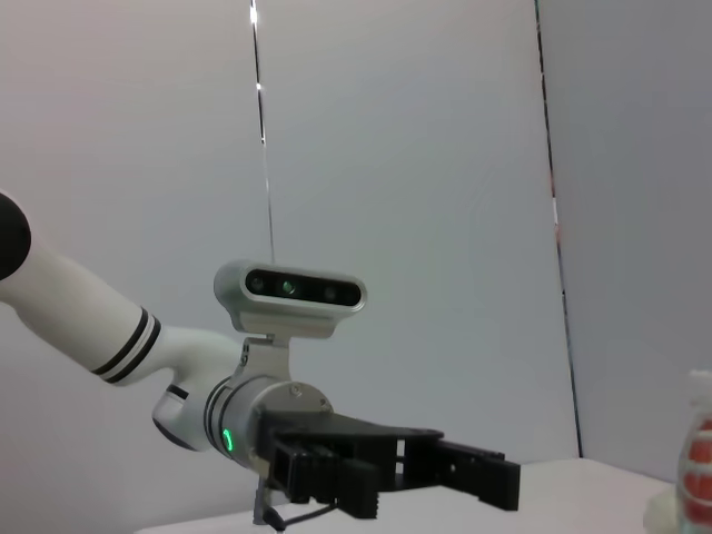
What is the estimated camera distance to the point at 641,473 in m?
0.833

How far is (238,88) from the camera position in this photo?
86.9cm

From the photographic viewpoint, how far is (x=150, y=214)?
0.835m

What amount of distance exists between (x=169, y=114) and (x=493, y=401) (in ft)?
1.863

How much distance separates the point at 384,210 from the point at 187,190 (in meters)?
0.256

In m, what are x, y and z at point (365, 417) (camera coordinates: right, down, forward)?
(0.002, 0.197, 0.889)

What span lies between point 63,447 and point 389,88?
1.991ft

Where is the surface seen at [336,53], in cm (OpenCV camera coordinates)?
(-3.6, -28.7, 90.3)

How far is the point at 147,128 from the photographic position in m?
0.840

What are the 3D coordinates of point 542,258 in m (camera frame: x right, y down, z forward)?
(0.251, -0.014, 0.950)

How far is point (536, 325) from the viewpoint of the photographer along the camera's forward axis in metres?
0.943

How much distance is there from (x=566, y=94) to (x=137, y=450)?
721 millimetres

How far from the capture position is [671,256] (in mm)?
763

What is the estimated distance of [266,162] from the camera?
87.5 centimetres

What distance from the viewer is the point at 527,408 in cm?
93.3

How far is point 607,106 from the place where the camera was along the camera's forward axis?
0.847 metres

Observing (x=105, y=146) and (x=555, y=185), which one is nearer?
(x=105, y=146)

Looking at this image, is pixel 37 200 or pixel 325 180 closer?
pixel 37 200

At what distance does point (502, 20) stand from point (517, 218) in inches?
11.08

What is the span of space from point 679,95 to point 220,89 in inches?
21.30

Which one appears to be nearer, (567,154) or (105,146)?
(105,146)
